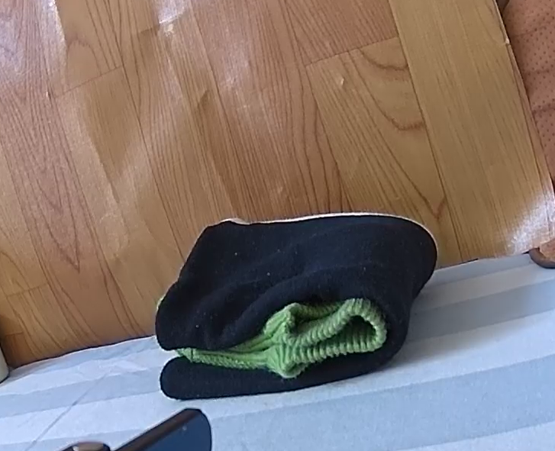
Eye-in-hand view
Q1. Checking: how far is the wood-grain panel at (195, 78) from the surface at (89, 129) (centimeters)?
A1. Approximately 12.6 cm.

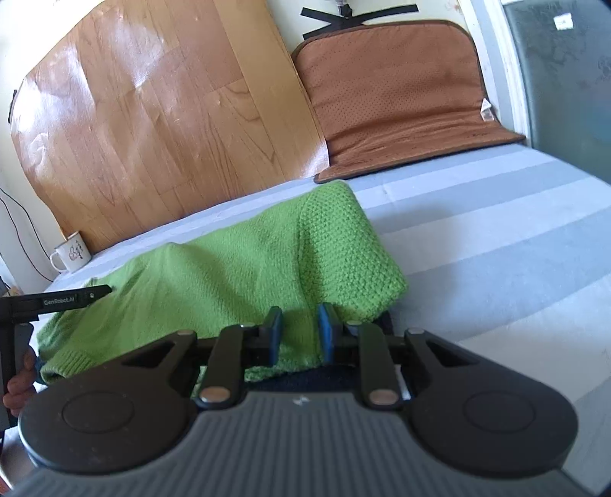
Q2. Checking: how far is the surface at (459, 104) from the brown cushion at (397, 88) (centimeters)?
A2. Approximately 12.8 cm.

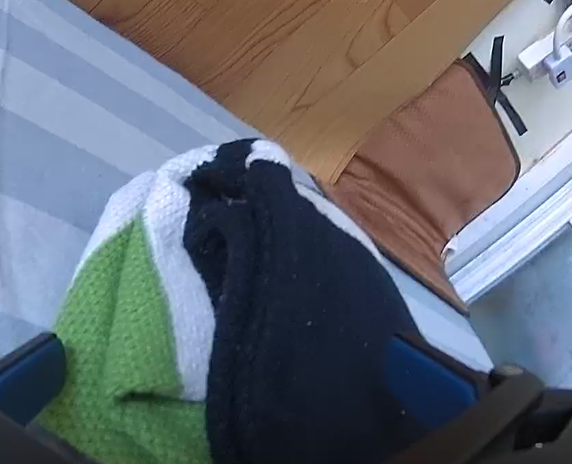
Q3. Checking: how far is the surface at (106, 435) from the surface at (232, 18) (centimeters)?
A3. Approximately 42.8 cm.

